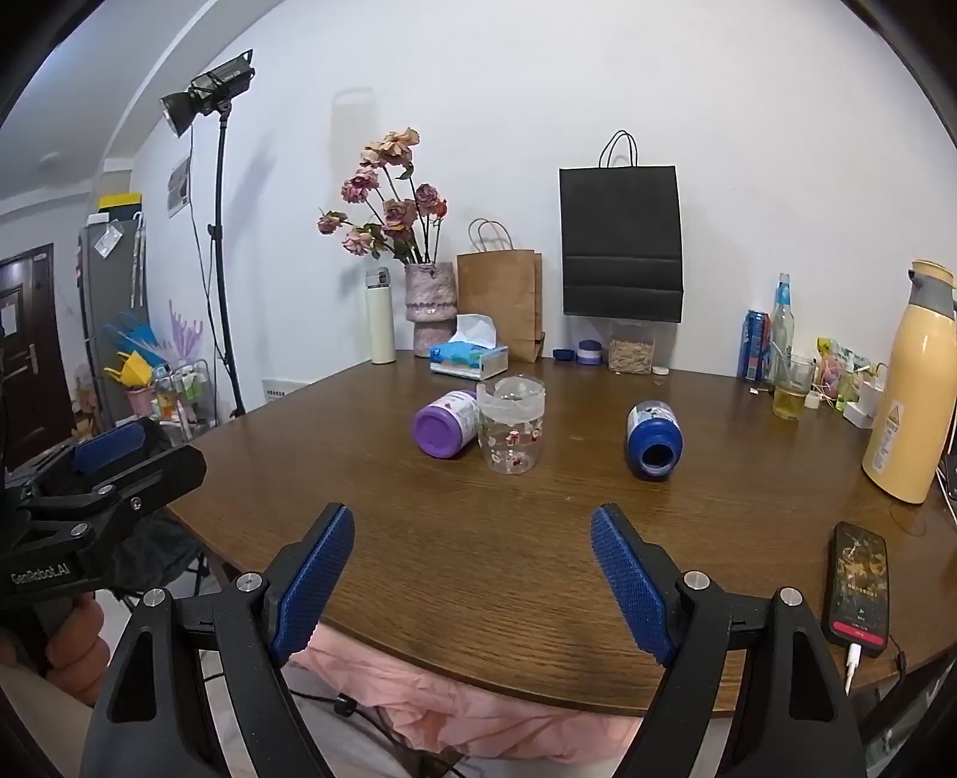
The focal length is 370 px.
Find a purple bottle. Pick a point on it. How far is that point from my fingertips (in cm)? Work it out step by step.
Where the fingertips would meet: pixel (476, 507), depth: about 12.9 cm
Purple bottle: pixel (447, 422), depth: about 40.5 cm
Forward = object depth - fingertip depth = 40.5 - 12.9 = 27.6 cm
Right of the fingertips: about -3.0 cm
Down from the fingertips: about -1.8 cm
Straight-line distance = sqrt(forward^2 + right^2 + down^2) = sqrt(27.6^2 + (-3.0)^2 + (-1.8)^2) = 27.8 cm
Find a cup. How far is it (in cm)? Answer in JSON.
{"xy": [509, 406], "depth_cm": 35.5}
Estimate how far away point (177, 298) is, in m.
1.563
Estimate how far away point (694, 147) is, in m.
0.570
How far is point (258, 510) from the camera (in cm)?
32.4
